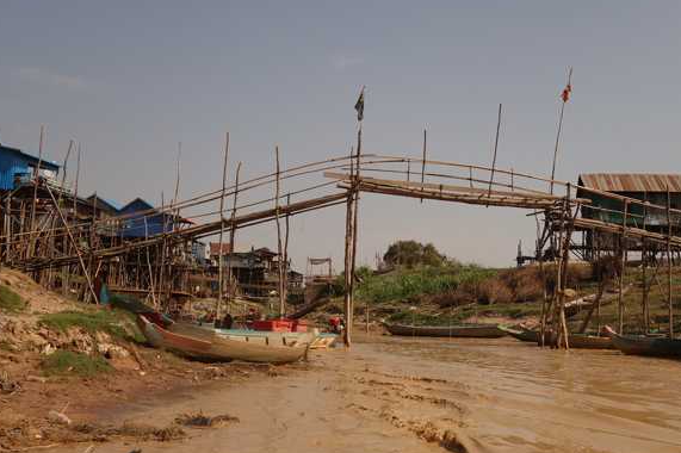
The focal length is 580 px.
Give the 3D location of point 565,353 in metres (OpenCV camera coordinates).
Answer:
(7.77, 4.38, 19.84)

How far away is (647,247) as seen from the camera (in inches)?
1302

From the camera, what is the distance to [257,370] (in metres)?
13.0

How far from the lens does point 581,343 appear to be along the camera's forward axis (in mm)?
22264

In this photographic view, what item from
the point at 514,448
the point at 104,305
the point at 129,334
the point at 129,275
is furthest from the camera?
the point at 129,275

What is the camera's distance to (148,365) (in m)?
11.7

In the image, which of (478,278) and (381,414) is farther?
(478,278)

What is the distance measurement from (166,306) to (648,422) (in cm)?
1647

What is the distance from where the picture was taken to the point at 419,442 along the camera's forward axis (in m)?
6.81

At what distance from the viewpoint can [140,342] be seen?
13.1m

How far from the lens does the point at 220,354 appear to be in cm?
1320

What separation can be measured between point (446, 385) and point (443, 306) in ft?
83.6

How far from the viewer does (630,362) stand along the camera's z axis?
1716 centimetres

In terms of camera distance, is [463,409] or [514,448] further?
[463,409]

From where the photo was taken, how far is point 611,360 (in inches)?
701

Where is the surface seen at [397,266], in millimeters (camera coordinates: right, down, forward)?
(5585, 3885, 56375)

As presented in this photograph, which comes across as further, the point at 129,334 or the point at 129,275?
the point at 129,275

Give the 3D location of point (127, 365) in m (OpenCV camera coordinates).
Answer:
(-4.04, 2.63, 11.27)

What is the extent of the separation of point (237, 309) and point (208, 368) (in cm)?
2631

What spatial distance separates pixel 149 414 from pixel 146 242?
11.4 metres

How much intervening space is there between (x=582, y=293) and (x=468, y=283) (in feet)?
24.7

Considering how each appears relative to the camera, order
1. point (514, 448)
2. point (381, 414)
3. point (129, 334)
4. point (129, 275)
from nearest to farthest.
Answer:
point (514, 448), point (381, 414), point (129, 334), point (129, 275)

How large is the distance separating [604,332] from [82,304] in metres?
20.3
